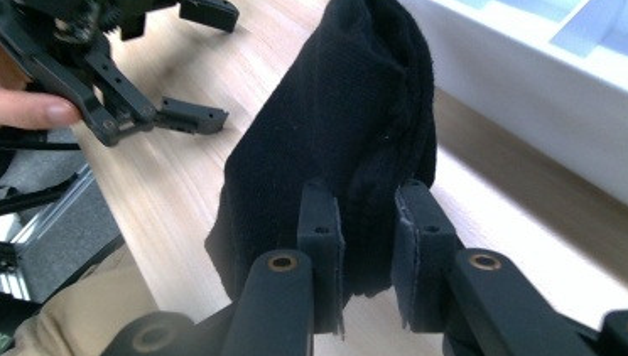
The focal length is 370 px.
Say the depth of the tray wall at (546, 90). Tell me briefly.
12.1 cm or so.
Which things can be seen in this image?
Black cloth, gripper jaws, wooden table, white container, another black mechanical device, a person's hand, grey floor
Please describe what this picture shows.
A black gripper is positioned at a piece of black cloth on a light wooden table, with a white container on one side and a hand beside another black mechanical device on the other.
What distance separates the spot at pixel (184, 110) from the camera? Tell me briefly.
Depth: 23.1 cm.
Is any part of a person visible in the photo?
Yes, a hand is visible.
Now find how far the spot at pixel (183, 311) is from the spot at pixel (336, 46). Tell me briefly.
Straight line: 19.5 cm.
